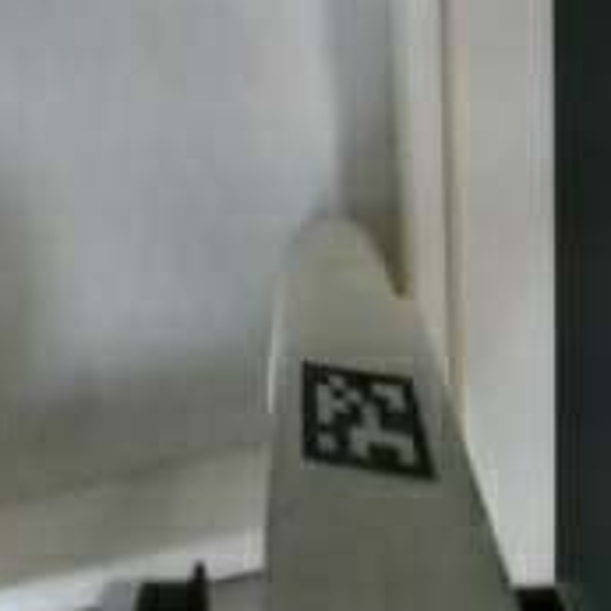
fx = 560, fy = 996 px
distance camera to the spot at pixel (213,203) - 0.149 m
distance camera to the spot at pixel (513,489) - 0.135 m
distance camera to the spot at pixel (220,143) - 0.146 m
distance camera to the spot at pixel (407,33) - 0.116 m
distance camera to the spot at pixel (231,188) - 0.148 m
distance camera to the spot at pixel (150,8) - 0.139 m
